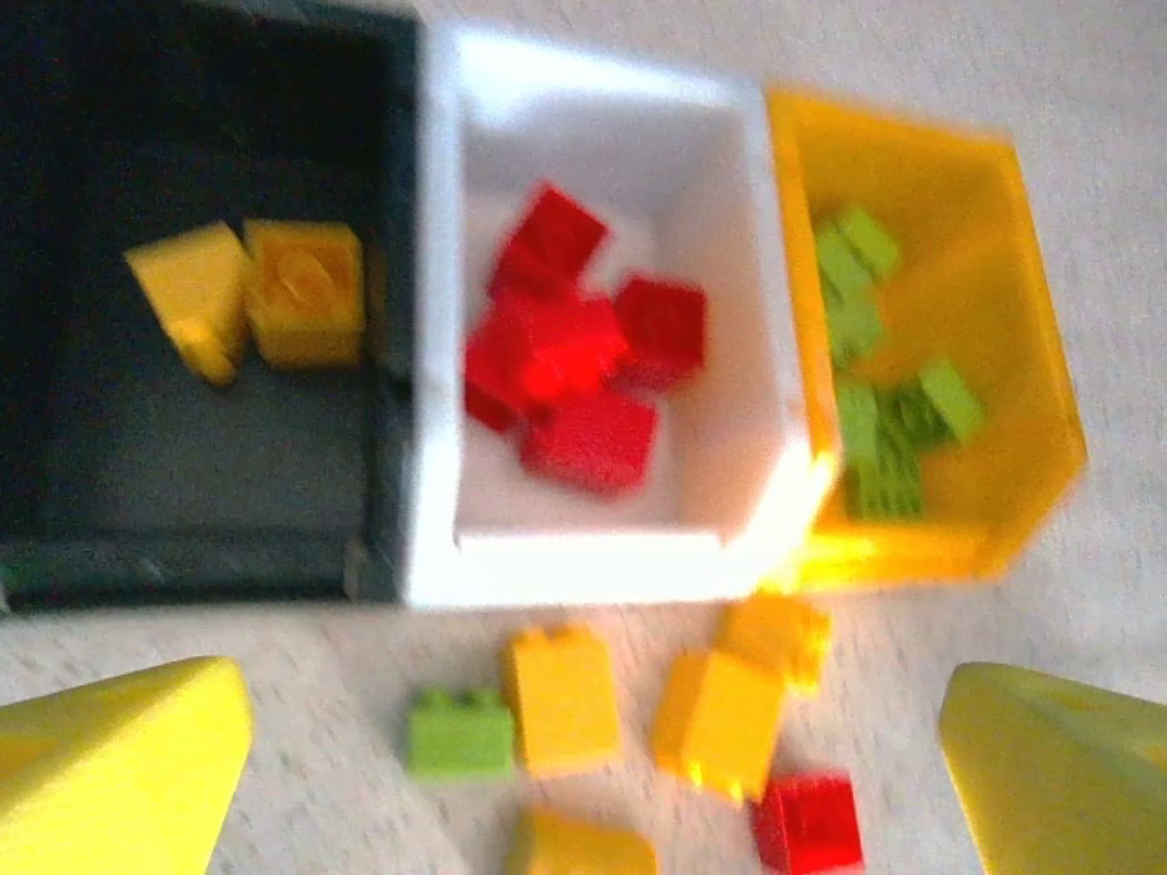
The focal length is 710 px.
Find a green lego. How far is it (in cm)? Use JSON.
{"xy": [460, 737], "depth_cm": 21.4}
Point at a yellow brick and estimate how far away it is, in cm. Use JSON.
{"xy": [775, 633], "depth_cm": 26.2}
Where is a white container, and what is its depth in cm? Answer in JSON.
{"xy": [659, 146], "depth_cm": 27.0}
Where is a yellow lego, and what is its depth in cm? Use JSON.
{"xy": [557, 675], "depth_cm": 22.8}
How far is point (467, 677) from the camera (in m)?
0.249
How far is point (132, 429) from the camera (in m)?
0.234
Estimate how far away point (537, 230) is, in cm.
25.2
